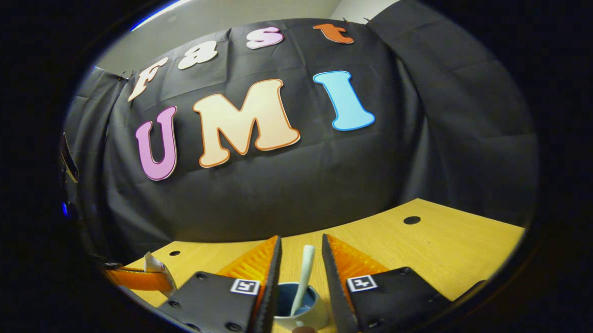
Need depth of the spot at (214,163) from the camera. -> 51.4 cm
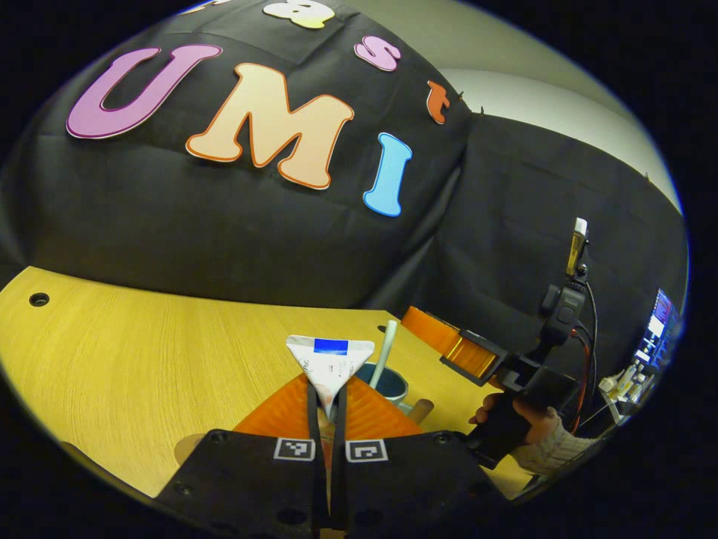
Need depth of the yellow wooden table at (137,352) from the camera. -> 20.6 cm
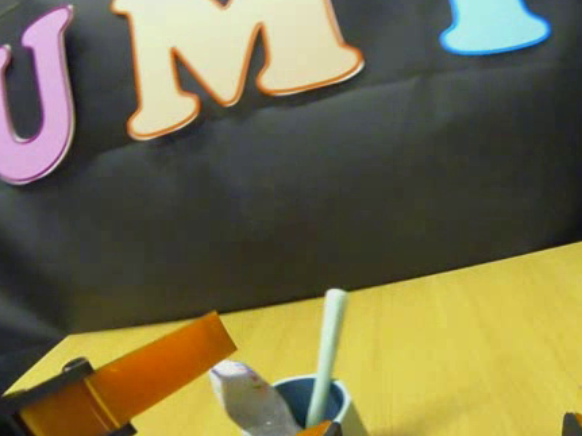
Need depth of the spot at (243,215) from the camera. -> 67.4 cm
